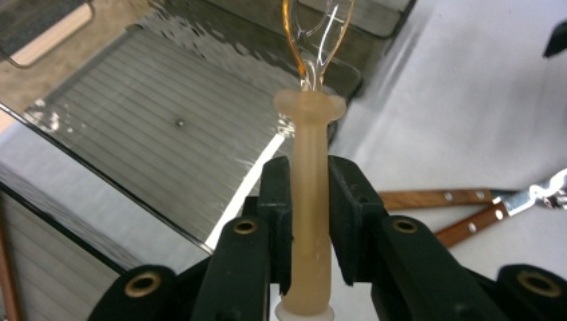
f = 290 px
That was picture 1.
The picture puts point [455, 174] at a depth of 25.8 cm.
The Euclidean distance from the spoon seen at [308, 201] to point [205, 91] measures 22.8 cm.
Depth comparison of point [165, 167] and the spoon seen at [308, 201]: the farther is point [165, 167].
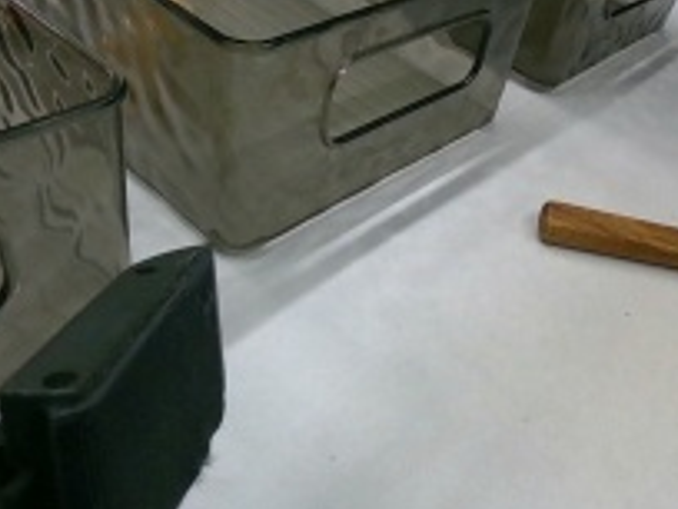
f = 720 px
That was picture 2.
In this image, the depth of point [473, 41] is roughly 30.0 cm.
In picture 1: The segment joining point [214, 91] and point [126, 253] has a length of 16.2 cm.
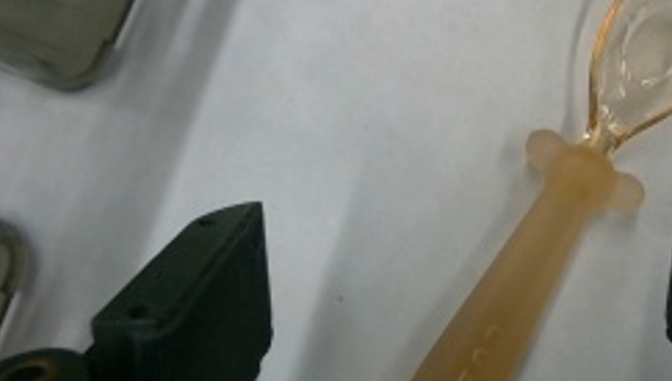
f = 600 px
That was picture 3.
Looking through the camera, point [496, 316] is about 12.1 cm away.
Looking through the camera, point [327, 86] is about 14.4 cm away.
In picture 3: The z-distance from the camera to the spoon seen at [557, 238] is 12.5 cm.
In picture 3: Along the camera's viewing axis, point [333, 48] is 14.5 cm out.
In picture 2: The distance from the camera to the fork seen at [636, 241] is 25.5 cm.
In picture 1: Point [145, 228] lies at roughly 22.7 cm from the camera.
